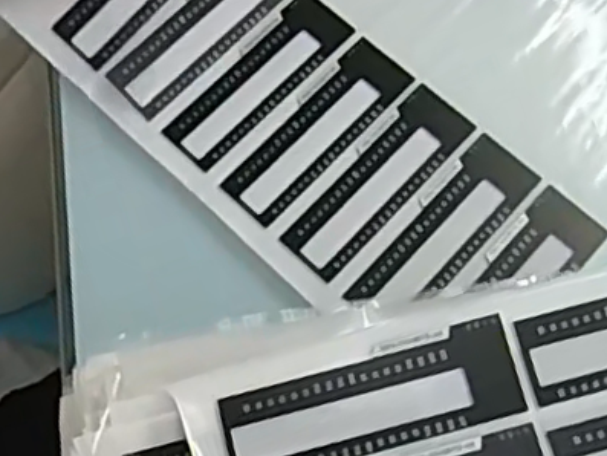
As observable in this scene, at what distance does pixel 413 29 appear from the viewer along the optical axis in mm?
367

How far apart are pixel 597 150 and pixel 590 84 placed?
0.029 m

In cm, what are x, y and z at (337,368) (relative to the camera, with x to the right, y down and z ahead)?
(1.0, 4.1, 26.9)

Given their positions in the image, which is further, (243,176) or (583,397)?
(243,176)

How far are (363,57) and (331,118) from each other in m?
0.031

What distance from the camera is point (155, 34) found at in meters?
0.359

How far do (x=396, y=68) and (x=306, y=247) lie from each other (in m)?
0.085

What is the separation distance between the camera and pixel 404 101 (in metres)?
0.356

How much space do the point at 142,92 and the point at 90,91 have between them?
2.1 centimetres

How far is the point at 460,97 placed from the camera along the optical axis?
1.170ft

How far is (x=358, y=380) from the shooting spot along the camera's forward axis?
0.268 m

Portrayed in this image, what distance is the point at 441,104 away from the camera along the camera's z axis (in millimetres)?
356

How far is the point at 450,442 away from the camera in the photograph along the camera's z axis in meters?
0.265

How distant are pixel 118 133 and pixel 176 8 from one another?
5.7 centimetres

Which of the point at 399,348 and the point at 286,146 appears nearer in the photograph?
the point at 399,348

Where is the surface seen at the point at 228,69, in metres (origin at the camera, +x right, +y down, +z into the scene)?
(-0.030, -0.064, 0.361)

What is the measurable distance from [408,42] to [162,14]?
0.333 feet

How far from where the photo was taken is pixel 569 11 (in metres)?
0.368

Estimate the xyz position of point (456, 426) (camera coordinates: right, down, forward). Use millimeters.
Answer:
(45, 57, 266)

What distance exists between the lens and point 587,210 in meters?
0.341

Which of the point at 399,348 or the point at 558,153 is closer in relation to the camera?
the point at 399,348
